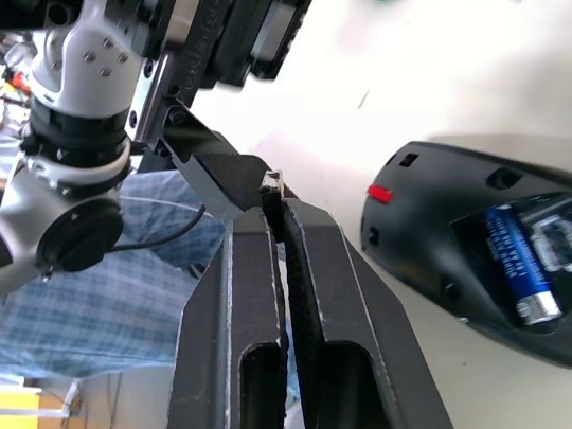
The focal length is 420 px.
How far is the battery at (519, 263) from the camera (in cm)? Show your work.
Real span ~ 3.7 cm
Edges: (496, 208), (543, 321)
Span in the image = sqrt((543 - 496)**2 + (321 - 208)**2) = 122 px
Distance from the camera = focal length * real span / span in the image = 420 * 3.7 / 122 = 12.7 cm
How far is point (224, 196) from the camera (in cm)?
12.6
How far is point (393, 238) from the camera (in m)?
0.175
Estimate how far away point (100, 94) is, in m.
0.219
